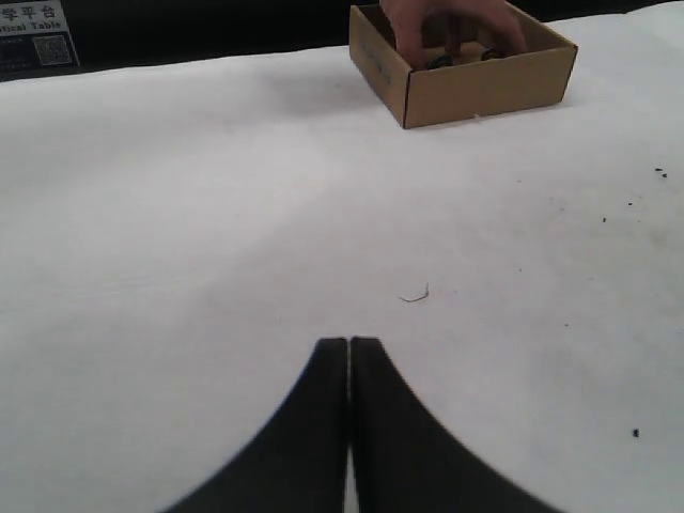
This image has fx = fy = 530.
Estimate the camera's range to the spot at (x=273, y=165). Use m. 0.393 m
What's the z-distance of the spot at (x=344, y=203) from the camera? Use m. 0.359 m
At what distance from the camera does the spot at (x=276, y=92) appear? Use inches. 18.9 in
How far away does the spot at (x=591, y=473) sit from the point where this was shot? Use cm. 22.1 cm
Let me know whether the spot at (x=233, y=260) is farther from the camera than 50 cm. nope
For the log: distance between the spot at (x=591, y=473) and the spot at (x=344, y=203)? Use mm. 209 mm
